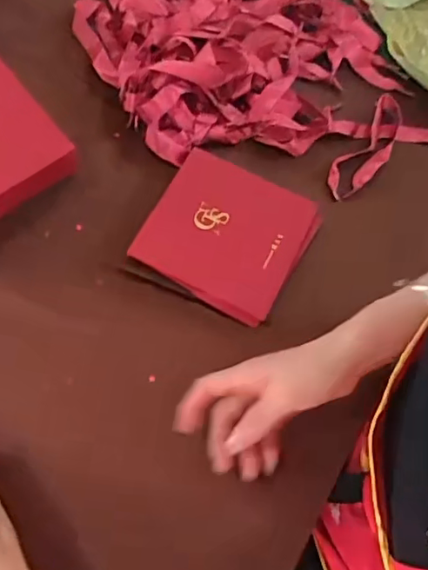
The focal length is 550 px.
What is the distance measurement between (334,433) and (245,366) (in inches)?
5.52

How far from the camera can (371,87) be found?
66.6 centimetres

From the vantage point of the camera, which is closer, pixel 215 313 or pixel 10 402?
pixel 10 402

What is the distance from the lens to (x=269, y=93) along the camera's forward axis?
0.609 m

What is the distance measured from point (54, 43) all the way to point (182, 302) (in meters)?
0.379

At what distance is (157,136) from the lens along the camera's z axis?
0.584 meters

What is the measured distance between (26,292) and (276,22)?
1.394ft

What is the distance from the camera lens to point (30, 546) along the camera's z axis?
1.383 feet

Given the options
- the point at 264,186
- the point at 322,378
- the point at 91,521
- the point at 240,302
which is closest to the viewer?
the point at 322,378

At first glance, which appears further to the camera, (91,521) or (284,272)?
(284,272)

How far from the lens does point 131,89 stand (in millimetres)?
602

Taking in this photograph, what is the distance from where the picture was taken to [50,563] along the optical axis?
1.375 feet

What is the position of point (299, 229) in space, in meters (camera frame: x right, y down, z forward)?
(0.084, -0.053, 0.543)

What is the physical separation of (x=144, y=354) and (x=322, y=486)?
19.5cm

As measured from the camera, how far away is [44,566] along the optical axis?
16.37 inches

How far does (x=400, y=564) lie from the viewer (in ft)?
0.899

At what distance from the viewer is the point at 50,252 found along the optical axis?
0.525m

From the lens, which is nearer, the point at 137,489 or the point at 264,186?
the point at 137,489

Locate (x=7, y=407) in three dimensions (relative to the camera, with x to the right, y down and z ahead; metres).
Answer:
(-0.172, 0.103, 0.458)

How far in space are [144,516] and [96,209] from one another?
287 millimetres

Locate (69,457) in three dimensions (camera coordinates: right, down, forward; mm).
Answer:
(-121, 145, 461)

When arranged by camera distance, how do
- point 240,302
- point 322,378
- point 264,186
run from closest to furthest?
1. point 322,378
2. point 240,302
3. point 264,186

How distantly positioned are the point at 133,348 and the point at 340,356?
0.607 feet
